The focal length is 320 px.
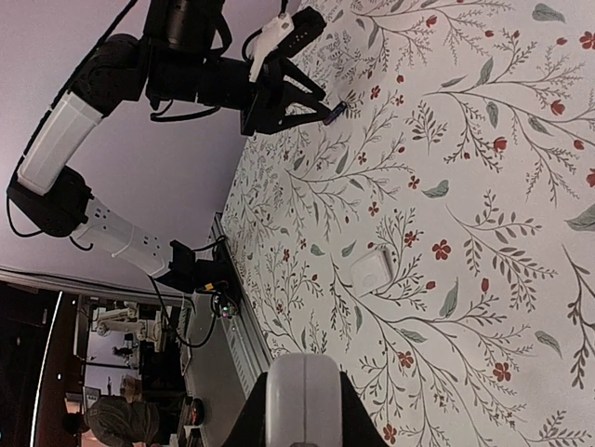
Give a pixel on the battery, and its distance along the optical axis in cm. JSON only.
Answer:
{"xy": [334, 112], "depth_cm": 38.3}

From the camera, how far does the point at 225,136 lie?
2.404 ft

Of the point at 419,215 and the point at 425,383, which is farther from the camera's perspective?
the point at 419,215

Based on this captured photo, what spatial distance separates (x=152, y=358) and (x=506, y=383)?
13.318 ft

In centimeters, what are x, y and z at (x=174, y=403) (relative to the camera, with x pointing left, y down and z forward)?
(139.4, 202.8, 297.3)

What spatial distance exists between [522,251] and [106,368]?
4211mm

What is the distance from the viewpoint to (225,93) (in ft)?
1.013

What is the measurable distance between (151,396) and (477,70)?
373.0 cm

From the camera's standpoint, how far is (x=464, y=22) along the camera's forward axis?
0.747 feet

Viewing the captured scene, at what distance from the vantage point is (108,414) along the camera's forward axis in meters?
2.042

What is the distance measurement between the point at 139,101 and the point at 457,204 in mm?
668

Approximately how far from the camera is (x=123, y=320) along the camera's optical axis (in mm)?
1284

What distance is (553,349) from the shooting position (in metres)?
0.139

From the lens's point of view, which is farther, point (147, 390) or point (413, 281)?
point (147, 390)

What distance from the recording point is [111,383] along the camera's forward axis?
2888 millimetres

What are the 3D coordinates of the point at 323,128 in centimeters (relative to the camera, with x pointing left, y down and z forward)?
(-3.4, -12.7, 41.7)

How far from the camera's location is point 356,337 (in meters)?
0.297

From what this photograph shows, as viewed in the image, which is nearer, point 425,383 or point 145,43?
point 425,383
